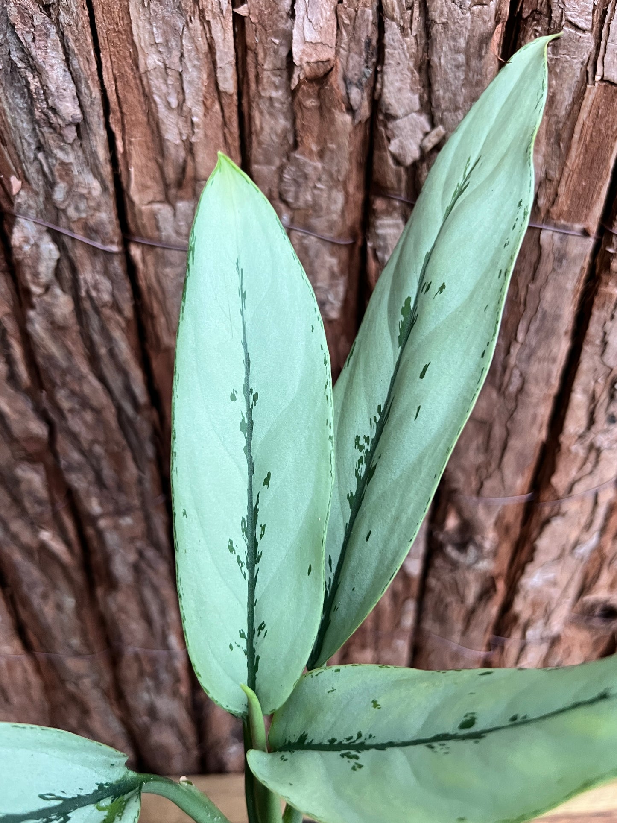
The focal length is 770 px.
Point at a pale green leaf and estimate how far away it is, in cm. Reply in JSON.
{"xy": [428, 343], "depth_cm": 17.5}
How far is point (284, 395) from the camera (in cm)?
17.1
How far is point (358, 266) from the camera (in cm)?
25.6
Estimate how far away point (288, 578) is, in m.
0.171
